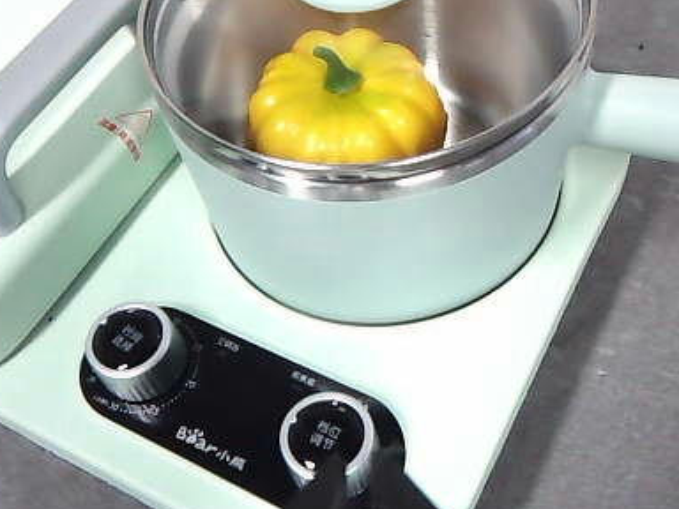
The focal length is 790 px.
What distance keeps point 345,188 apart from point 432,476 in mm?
107

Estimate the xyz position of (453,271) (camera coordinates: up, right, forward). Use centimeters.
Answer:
(-0.6, 4.1, 28.9)

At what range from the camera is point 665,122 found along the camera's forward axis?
0.27 m

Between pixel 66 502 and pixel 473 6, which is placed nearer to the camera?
pixel 473 6

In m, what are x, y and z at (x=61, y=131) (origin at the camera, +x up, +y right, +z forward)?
(0.050, -0.115, 0.334)

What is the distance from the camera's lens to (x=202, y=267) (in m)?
0.34

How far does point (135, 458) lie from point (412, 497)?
210 mm

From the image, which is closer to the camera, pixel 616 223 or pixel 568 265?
pixel 568 265

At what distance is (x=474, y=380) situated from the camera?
293 mm

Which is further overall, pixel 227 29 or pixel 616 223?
pixel 616 223

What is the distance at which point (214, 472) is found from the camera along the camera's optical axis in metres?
0.28

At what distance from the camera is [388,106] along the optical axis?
309 millimetres

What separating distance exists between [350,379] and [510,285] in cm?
7.3

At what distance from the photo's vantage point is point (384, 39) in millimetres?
328

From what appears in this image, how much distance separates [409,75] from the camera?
1.046ft

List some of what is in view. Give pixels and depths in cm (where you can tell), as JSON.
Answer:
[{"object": "yellow pumpkin", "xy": [347, 99], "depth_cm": 31.1}, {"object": "glass lid", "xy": [368, 37]}, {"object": "small steamer", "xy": [377, 230], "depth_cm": 25.8}]

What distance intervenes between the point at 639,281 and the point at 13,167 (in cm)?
27.8

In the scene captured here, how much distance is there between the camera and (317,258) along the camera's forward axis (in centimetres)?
27.9
